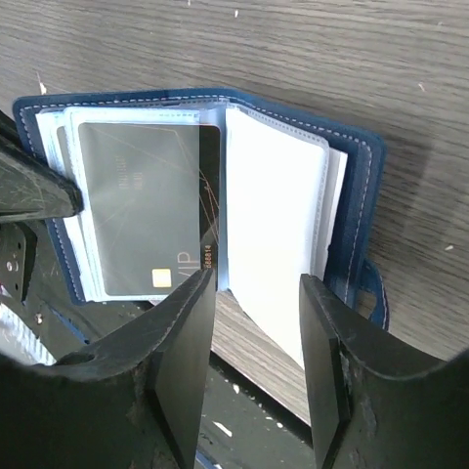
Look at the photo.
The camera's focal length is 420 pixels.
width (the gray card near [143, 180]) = 4.5cm
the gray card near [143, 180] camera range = 17.1cm
